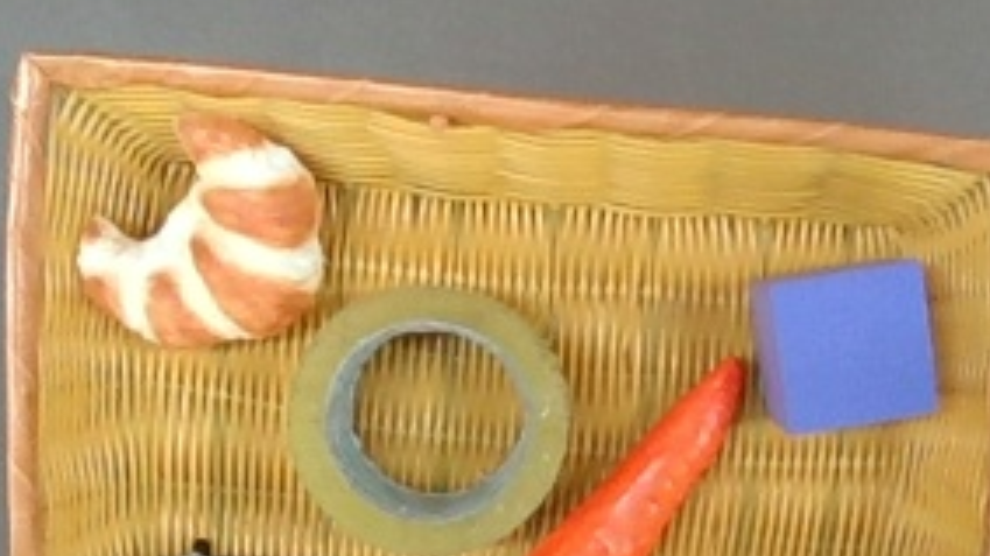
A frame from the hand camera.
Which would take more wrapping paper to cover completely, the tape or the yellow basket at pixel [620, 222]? the yellow basket
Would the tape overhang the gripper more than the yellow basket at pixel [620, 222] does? no
